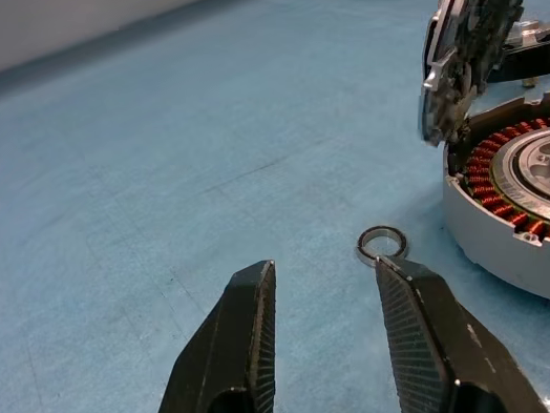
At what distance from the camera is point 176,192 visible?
24.0 centimetres

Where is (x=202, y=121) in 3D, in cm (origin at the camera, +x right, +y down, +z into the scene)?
(-5.3, -6.2, 30.4)

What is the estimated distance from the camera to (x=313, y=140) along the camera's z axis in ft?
0.839

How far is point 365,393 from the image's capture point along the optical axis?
0.432 feet

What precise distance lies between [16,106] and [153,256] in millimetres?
292

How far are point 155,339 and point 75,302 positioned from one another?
0.051 meters

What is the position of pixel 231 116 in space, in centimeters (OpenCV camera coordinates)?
(-3.1, -6.5, 30.2)

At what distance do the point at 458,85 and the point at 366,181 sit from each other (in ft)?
0.253

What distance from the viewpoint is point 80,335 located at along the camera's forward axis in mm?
173

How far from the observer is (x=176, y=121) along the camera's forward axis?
1.023ft

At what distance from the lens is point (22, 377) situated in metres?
0.163

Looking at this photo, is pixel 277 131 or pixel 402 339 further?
pixel 277 131

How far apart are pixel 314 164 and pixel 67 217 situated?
0.146 metres

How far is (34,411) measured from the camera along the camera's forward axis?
0.493 ft

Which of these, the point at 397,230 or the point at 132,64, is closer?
the point at 397,230

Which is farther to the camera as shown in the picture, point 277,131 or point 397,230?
point 277,131

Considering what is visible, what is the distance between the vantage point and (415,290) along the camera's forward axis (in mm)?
76

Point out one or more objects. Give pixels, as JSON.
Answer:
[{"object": "tiny thin metal ring", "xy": [383, 243]}]
